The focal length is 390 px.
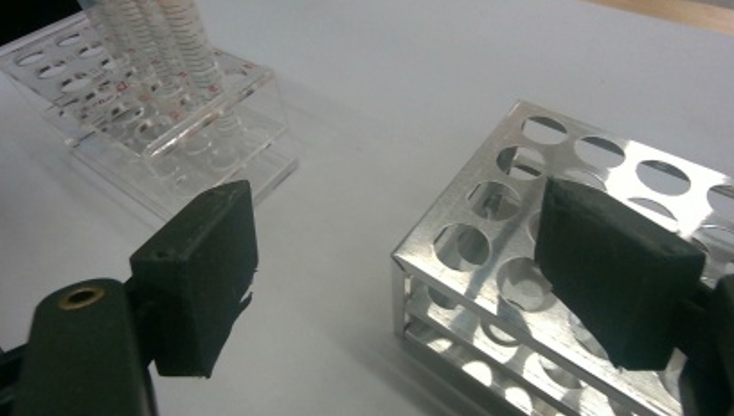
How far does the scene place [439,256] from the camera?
0.423 ft

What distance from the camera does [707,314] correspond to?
0.064 metres

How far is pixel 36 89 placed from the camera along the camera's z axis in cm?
21.0

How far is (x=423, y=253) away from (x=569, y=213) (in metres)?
0.052

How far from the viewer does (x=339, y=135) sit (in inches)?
10.76

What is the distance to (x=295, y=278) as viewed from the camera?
0.678 feet

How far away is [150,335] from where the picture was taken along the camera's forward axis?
2.72 inches

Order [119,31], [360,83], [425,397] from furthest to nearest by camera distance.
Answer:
[360,83], [119,31], [425,397]

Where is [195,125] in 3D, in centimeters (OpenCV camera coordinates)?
(-7.9, -3.8, 18.0)

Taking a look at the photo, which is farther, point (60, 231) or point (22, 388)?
point (60, 231)

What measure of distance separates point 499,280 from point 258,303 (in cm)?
12.6

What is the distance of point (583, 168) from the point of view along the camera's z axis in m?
0.147

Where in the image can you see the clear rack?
[166, 126]

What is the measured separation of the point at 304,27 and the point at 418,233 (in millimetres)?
303

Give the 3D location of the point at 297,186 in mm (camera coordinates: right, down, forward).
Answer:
(-44, -14, 246)

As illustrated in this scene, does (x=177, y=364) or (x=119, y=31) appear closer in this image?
(x=177, y=364)

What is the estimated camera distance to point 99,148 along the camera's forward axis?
0.275 metres

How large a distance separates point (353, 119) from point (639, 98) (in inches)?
8.25
